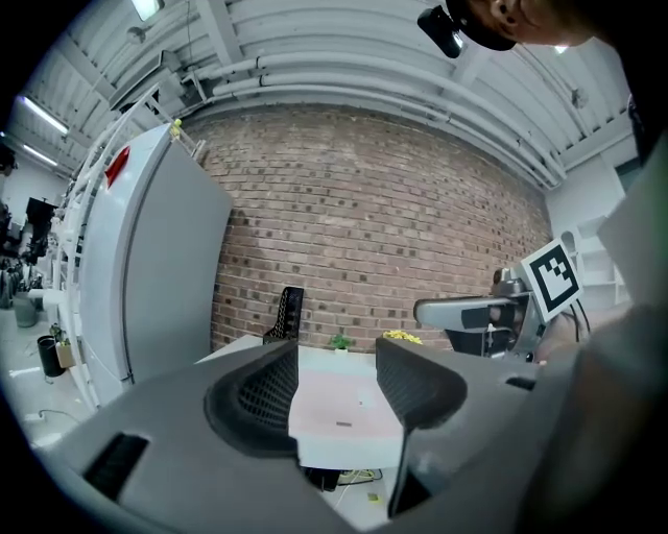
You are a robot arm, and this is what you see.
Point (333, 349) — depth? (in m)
0.784 m from the camera.
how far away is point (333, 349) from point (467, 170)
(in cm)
approx 166.1 cm
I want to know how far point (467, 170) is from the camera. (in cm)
About 96.3 cm from the camera.
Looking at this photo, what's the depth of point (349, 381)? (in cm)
Looks like 51.3 cm.
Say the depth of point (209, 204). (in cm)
About 59.1 cm from the camera.
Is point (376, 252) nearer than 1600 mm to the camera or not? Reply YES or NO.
YES
